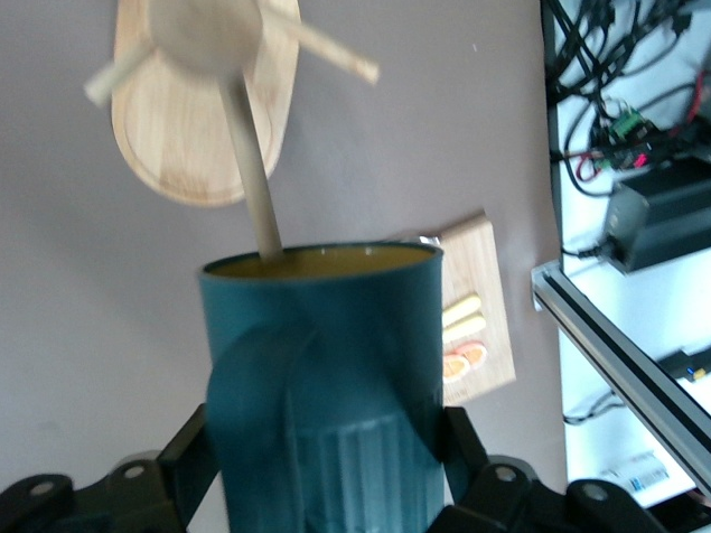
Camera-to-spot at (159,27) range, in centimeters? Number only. 15.2
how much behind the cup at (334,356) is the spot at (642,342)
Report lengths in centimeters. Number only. 66.4
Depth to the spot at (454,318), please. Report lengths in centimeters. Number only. 57.1
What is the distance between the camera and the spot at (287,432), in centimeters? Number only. 10.7
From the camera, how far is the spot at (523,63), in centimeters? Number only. 41.5
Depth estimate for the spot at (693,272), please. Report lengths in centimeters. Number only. 69.7
